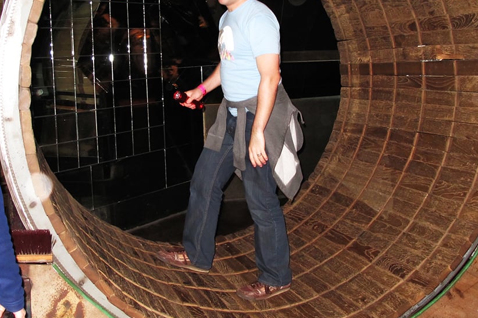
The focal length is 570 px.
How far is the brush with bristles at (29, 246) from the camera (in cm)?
233.6
